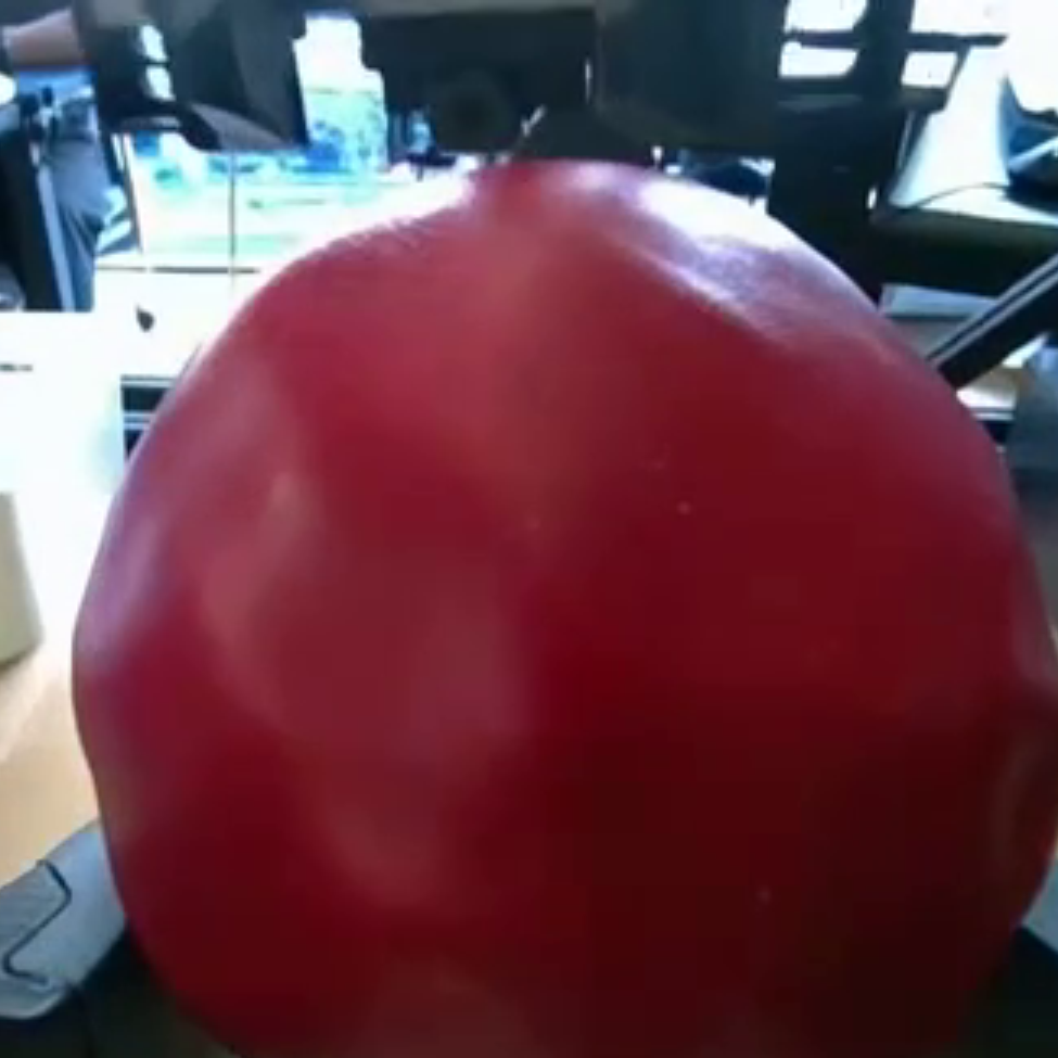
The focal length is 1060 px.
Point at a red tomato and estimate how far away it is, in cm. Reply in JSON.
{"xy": [577, 717], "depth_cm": 5.5}
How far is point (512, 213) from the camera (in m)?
0.066
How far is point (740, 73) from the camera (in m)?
0.203
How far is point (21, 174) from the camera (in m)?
2.001
